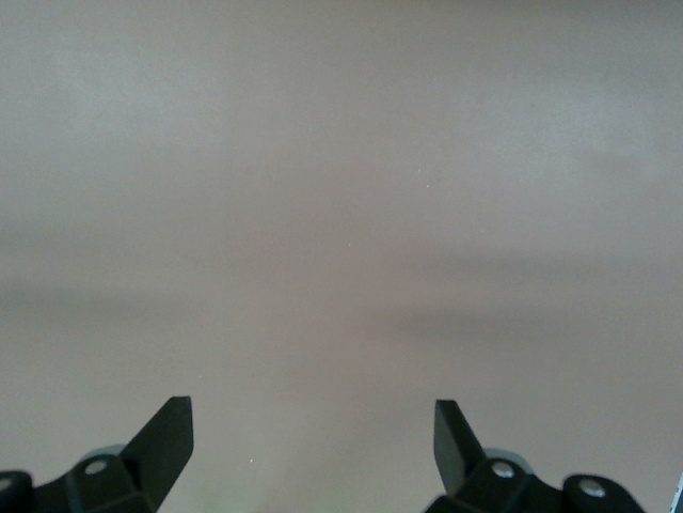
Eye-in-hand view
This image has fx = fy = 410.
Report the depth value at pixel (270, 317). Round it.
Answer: It's roughly 0.56 m from the lens.
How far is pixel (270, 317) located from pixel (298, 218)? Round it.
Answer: Estimated: 0.14 m.
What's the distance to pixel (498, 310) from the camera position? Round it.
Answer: Pixel (498, 310) sits about 0.57 m away.
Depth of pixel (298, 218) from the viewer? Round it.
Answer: Maybe 0.53 m.
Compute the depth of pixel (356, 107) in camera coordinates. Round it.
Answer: I'd estimate 0.50 m.
